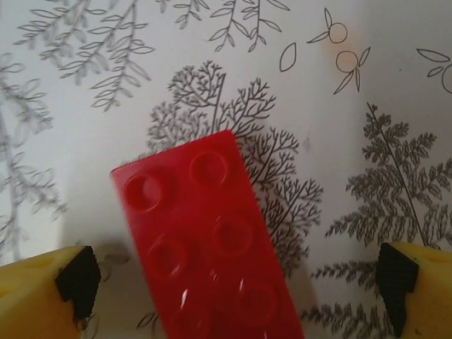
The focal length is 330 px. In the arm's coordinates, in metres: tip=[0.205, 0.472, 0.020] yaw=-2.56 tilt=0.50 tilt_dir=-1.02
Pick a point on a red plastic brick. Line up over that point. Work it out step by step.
Red plastic brick: pixel (216, 281)
Going straight down, the gripper lands at: (238, 260)
Error right in the picture ≈ -0.006 m
Error up in the picture ≈ 0.000 m
Picture right, in the arm's axes = (cos(yaw), sin(yaw)) = (cos(-2.56), sin(-2.56)) = (-0.836, -0.549)
Picture up, in the arm's axes = (-sin(yaw), cos(yaw)) = (0.549, -0.836)
Move = error right * picture right + error up * picture up = -0.006 * (-0.836, -0.549) + 0.000 * (0.549, -0.836) = (0.005, 0.003) m
New position = tip + move = (0.205, 0.472) + (0.005, 0.003) = (0.210, 0.475) m
Distance to move = sqrt(0.005^2 + 0.003^2) = 0.006 m
Lined up before the move (within 0.02 m)? 0.006 < 0.02, so yes
